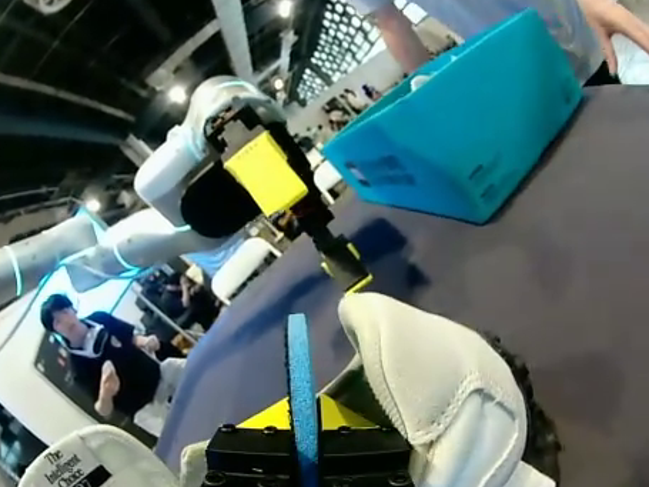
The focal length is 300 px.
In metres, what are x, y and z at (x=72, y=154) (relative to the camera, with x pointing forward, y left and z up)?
(3.921, 4.559, 1.865)

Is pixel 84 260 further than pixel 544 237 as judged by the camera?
Yes

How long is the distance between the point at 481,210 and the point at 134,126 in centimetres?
672.7

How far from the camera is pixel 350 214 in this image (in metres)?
0.61

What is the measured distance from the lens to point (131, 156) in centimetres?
519.0

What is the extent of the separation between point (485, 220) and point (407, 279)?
0.10m

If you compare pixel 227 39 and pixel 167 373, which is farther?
pixel 227 39

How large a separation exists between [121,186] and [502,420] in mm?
7420

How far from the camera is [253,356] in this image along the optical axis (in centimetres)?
43.6

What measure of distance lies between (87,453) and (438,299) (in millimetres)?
261

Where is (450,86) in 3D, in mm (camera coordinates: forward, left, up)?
(226, -111, 143)

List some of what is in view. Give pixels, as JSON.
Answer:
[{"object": "thin blue insole", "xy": [300, 356]}]

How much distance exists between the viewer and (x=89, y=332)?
136.2 cm

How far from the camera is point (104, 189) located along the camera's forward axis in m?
5.27

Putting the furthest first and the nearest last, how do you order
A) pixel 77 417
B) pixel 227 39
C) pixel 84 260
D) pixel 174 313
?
pixel 227 39 > pixel 174 313 > pixel 77 417 > pixel 84 260

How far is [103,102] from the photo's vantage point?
3.85m

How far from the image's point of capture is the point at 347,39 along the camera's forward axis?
19.473 ft

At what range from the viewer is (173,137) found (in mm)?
343
